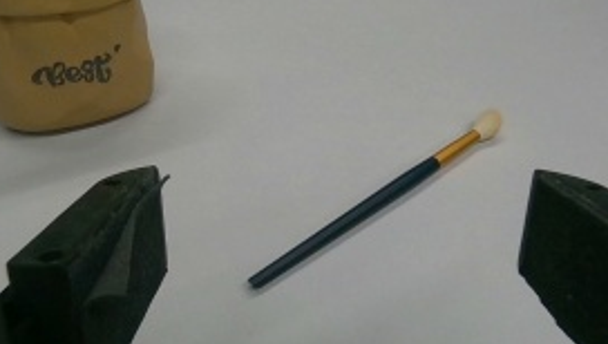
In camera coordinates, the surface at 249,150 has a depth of 9 in.
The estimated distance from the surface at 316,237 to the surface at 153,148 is 4 in.
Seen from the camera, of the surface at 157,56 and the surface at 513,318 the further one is the surface at 157,56.
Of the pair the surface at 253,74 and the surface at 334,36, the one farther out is the surface at 334,36.
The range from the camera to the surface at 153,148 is 9 in.
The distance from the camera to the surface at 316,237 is 7 in.
